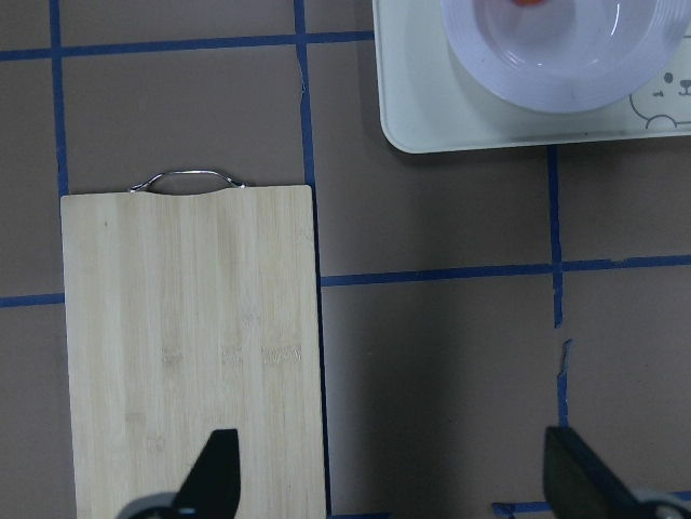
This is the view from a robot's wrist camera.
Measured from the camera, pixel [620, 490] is 0.11 meters away.
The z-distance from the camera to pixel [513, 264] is 0.49 meters.
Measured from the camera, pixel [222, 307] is 0.48 meters away.
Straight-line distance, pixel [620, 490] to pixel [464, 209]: 0.40 meters.
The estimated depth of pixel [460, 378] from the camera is 0.49 meters.
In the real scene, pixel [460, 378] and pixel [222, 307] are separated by 0.24 meters, point to point.
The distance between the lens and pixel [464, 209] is 0.49 meters.
